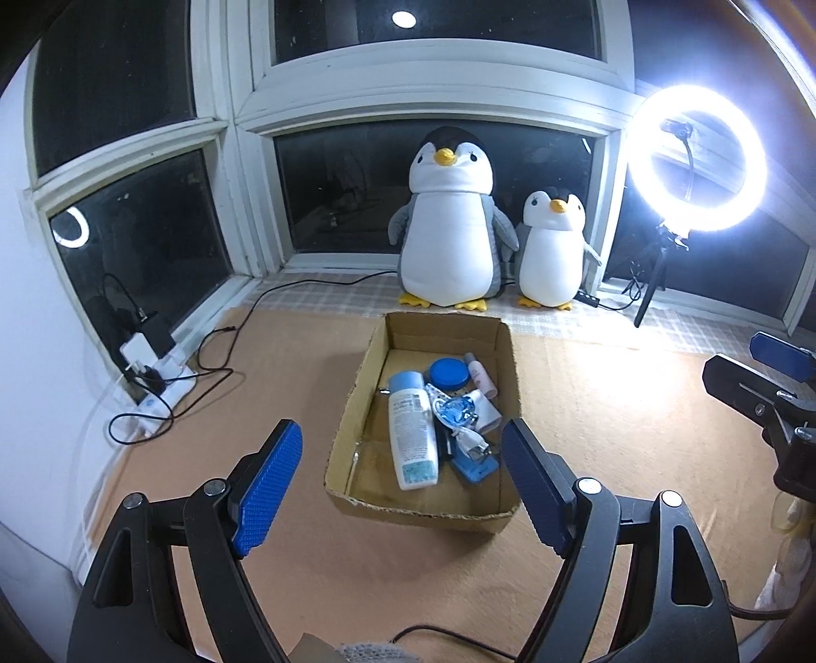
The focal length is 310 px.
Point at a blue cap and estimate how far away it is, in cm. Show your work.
Position in the image: (409, 378)
Edge pixels: (388, 383), (423, 378)
Span in pixels = sqrt((423 - 388)**2 + (383 - 378)**2) = 35 px
True span ~ 4.2 cm
Depth = focal length * true span / span in pixels = 310 * 4.2 / 35 = 37.2 cm
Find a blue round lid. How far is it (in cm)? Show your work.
Position in the image: (449, 374)
Edge pixels: (429, 374), (468, 374)
Span in pixels = 468 - 429 = 39 px
True span ~ 4.9 cm
Depth = focal length * true span / span in pixels = 310 * 4.9 / 39 = 38.9 cm
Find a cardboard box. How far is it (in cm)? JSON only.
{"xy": [406, 341], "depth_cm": 44.3}
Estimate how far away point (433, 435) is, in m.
0.311
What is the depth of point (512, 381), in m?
0.330
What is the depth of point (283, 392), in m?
0.402
